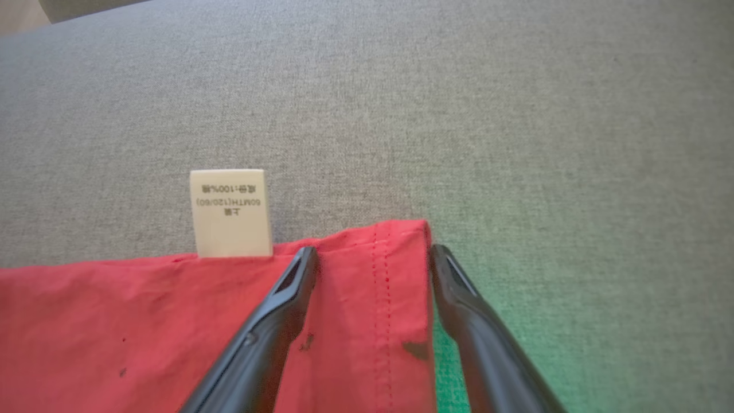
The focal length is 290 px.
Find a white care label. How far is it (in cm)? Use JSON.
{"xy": [227, 190], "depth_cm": 10.2}
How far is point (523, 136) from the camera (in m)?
0.130
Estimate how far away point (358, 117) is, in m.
0.141
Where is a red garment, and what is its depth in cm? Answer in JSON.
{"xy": [118, 327], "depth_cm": 10.5}
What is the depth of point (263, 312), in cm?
7.6
